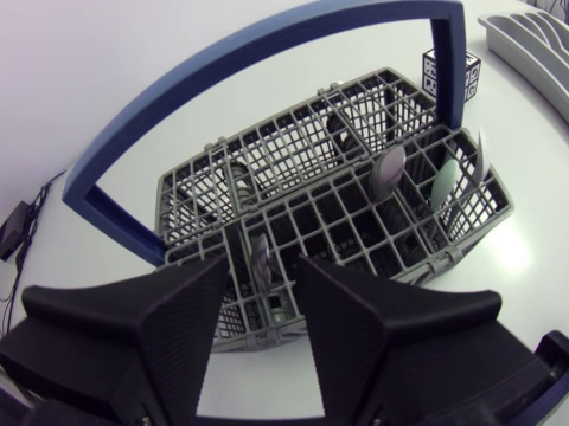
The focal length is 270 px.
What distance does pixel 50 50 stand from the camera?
32.0 centimetres

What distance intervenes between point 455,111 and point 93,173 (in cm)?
19.3

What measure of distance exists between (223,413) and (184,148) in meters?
0.382

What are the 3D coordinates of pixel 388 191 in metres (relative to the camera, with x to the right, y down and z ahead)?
(0.054, -0.011, 0.132)

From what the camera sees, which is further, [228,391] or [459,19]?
[228,391]

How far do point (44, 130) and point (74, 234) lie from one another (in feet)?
1.034

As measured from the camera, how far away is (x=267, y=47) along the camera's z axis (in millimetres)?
76

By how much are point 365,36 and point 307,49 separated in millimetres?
115

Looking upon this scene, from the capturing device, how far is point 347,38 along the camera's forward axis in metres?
0.413

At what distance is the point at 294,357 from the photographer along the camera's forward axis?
0.737ft

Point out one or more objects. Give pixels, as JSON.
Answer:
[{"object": "utensil", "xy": [259, 253]}]

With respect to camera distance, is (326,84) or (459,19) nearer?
(459,19)

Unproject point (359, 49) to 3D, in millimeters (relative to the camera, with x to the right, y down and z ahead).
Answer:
(136, -278, 388)

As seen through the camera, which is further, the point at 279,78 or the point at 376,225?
the point at 279,78

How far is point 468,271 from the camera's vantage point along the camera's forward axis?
206 mm

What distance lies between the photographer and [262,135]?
0.198m

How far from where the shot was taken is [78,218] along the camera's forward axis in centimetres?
43.7

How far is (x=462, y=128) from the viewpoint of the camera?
5.47 inches
